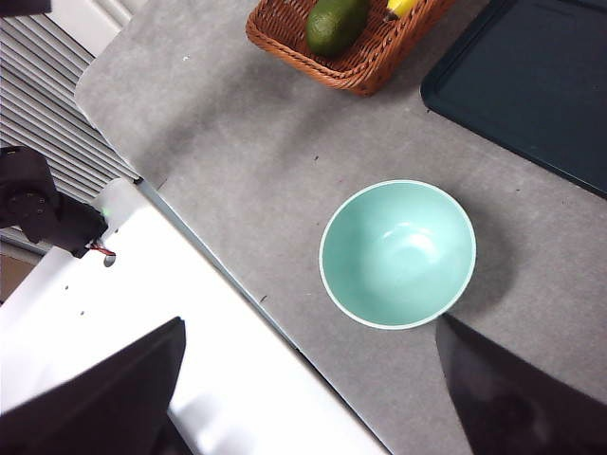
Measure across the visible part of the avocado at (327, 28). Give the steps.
Actual size ≈ 6.3 cm
Edge pixels: (306, 28), (363, 28)
Size in pixels = 363 - 306 = 57 px
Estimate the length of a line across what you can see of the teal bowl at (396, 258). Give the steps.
Actual size ≈ 11.8 cm
Edge pixels: (320, 254), (475, 254)
Size in pixels = 475 - 320 = 155 px
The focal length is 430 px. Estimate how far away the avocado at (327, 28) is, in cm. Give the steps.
Depth = focal length × actual size / size in pixels = 430 × 6.3 / 57 = 47.5 cm
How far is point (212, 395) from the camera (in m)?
0.40
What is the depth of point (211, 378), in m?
0.41
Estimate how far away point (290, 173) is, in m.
0.46
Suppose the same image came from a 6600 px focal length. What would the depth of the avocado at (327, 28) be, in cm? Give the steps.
Depth = focal length × actual size / size in pixels = 6600 × 6.3 / 57 = 729.5 cm
